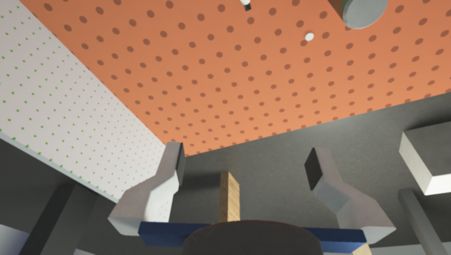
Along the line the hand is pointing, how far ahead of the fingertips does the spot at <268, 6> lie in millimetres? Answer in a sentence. Ignoring sideways offset, the spot at <268, 6> is ahead of the fingertips along the approach axis by 423mm.
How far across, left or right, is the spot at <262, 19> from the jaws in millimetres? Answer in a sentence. Centering the tool tip on the spot at <262, 19> calls for a sideways translation of 57mm to the right.
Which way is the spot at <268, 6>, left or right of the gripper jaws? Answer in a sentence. The lateral correction needed for the spot at <268, 6> is to the right.
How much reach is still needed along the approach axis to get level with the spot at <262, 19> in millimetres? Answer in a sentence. Moving straight along its axis, the tool tip reaches the level of the spot at <262, 19> after 424mm.
